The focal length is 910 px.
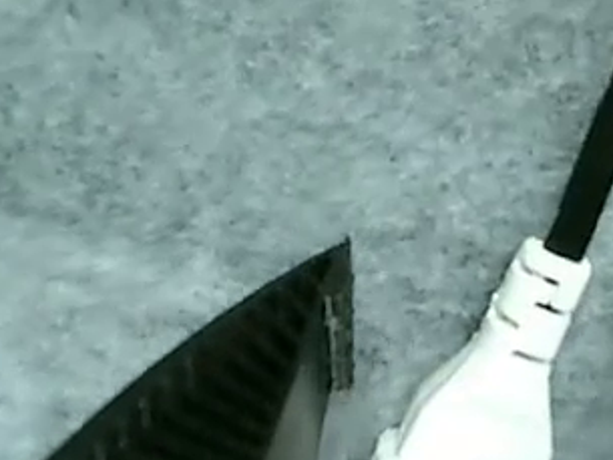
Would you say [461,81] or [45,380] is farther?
[45,380]

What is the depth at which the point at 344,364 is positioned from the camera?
122 millimetres

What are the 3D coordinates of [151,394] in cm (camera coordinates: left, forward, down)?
(1.6, 10.0, 1.7)

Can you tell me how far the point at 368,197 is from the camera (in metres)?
0.116

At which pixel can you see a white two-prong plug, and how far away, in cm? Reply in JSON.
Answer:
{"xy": [467, 438], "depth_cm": 11.7}

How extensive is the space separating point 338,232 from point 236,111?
21mm

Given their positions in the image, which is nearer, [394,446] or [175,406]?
[175,406]

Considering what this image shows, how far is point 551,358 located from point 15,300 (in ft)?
0.234

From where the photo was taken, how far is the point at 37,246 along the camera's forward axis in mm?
124

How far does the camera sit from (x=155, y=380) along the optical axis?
0.102 meters

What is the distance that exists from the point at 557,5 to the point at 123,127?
0.056 m

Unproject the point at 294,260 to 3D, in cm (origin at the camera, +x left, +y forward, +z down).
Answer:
(0.2, 12.2, 0.4)

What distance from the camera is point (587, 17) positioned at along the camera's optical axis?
4.14 inches

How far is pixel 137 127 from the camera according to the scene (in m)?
0.117

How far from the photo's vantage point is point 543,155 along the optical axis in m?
0.112

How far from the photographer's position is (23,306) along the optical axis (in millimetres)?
128

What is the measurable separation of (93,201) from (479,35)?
2.12 inches

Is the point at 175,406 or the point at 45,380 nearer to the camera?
the point at 175,406
